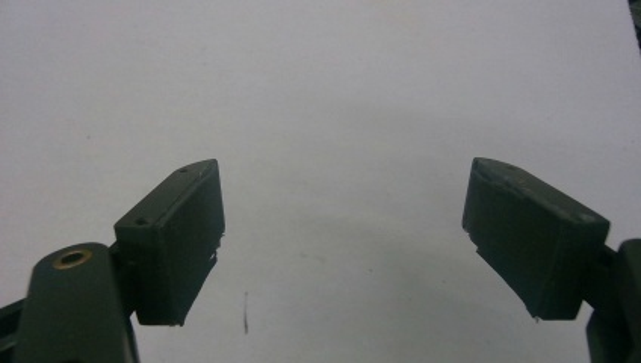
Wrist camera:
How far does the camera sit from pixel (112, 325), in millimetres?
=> 50 mm
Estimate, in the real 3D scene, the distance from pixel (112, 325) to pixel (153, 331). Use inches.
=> 3.5 in
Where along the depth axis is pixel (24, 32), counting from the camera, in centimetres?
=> 23.0 cm
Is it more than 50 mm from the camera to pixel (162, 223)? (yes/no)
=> Yes
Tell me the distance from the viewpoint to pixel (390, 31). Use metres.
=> 0.201 m
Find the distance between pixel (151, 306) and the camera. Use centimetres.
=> 7.0 cm
